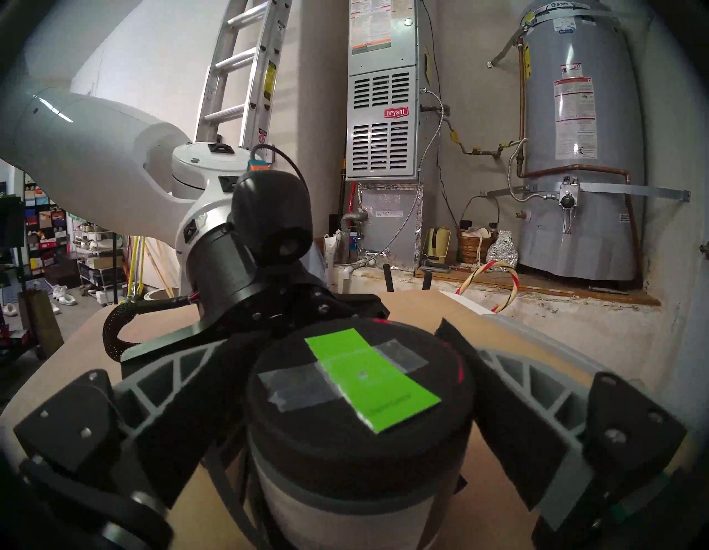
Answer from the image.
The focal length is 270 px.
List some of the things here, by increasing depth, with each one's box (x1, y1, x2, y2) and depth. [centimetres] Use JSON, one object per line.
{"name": "aluminum ladder", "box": [195, 0, 292, 150], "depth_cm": 113.3}
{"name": "gray metal furnace", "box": [346, 0, 440, 269], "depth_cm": 115.2}
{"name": "crumpled silver foil", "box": [486, 230, 518, 272], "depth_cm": 135.8}
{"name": "brown wicker basket", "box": [459, 231, 498, 264], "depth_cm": 142.2}

